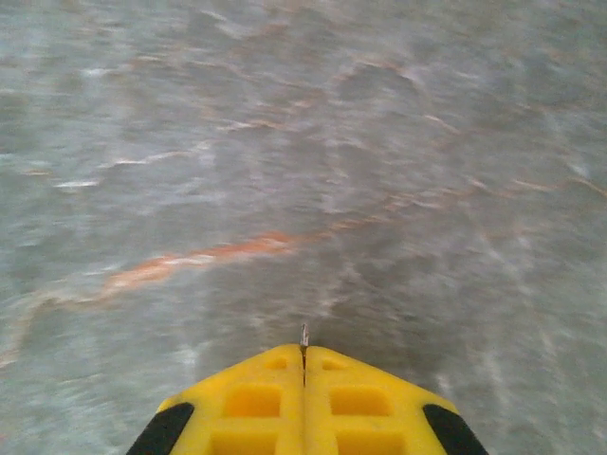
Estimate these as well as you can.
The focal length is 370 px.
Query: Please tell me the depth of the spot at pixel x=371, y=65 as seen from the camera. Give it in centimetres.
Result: about 9.6cm
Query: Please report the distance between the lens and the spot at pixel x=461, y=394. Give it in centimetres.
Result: about 9.4cm
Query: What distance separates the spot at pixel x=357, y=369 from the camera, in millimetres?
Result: about 77mm
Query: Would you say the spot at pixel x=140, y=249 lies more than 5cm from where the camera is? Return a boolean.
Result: true
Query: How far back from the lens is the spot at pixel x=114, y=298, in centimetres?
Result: about 10.1cm
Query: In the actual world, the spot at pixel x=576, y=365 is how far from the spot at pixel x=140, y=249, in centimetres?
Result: about 11.6cm
